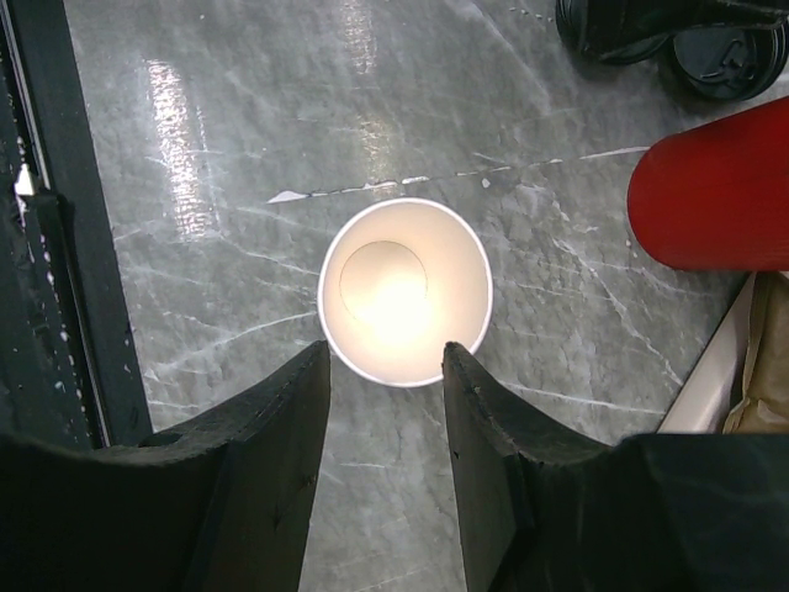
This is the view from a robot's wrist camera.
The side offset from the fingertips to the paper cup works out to 0.7 cm to the right.
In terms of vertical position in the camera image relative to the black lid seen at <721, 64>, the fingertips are further down.
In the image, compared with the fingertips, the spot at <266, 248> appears higher.
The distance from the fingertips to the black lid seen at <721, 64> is 37.5 cm.
